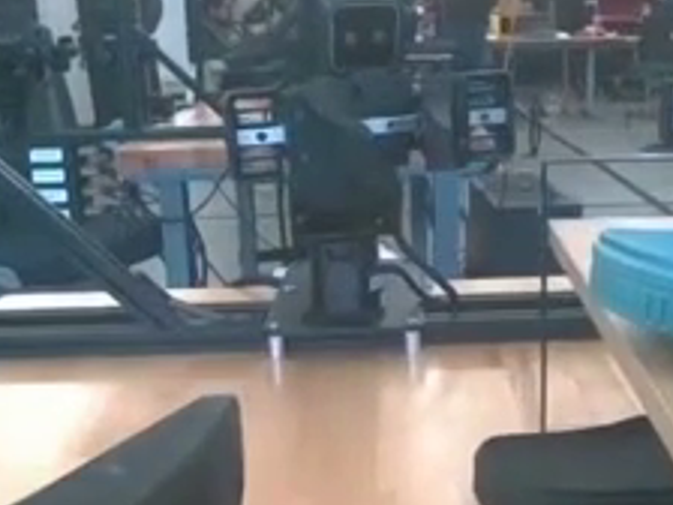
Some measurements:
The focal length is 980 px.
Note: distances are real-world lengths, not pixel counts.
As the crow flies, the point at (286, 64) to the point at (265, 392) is 22.5 cm.
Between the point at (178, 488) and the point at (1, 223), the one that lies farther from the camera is the point at (1, 223).
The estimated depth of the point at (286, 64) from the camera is 63.4 cm.
